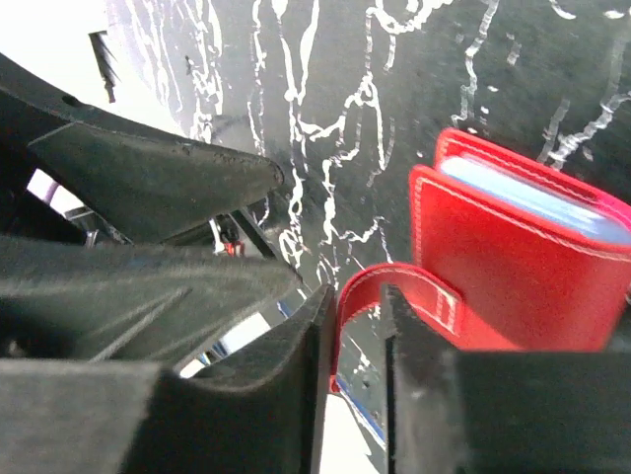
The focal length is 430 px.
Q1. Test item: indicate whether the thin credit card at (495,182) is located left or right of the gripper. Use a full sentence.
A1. To grasp the thin credit card at (495,182), the jaws have to slide right.

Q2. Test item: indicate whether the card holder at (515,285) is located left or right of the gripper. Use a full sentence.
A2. To grasp the card holder at (515,285), the jaws have to slide right.

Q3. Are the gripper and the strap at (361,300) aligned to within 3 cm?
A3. yes

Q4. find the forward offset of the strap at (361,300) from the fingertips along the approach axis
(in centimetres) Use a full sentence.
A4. The fingertips would come level with the strap at (361,300) after a forward move of 0.8 cm.

